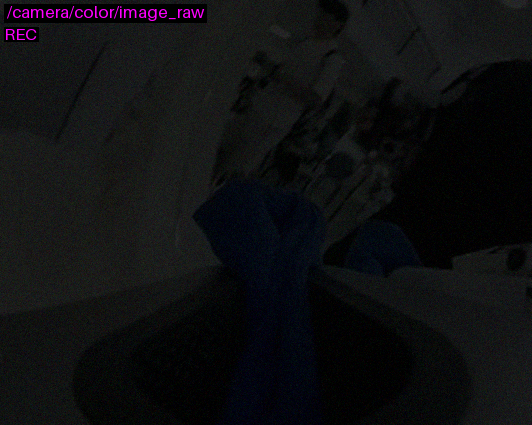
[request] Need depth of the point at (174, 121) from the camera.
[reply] approx. 261 millimetres
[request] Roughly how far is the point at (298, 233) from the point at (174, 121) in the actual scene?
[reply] approx. 200 millimetres
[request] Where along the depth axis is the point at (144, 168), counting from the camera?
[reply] approx. 255 millimetres
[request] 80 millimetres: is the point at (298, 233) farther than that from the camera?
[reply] yes
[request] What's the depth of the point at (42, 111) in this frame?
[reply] approx. 977 millimetres
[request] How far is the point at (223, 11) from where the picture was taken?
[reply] approx. 248 millimetres
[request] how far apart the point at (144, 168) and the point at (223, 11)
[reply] approx. 174 millimetres
